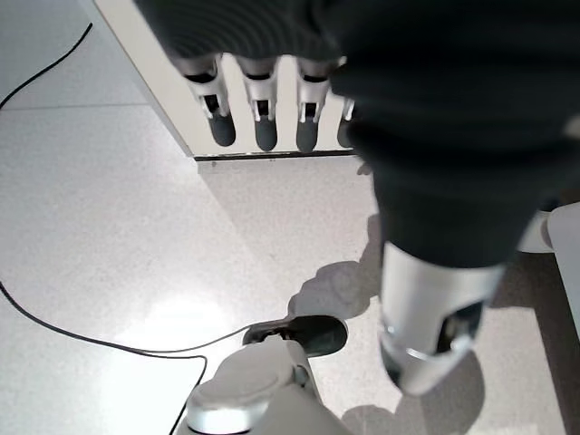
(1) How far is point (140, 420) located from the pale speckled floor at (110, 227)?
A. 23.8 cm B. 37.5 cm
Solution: B
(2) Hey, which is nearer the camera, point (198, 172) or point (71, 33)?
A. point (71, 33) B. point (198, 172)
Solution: B
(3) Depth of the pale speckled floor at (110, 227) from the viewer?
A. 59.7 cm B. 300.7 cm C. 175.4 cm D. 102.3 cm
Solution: A
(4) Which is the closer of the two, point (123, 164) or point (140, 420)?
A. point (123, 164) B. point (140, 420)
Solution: B
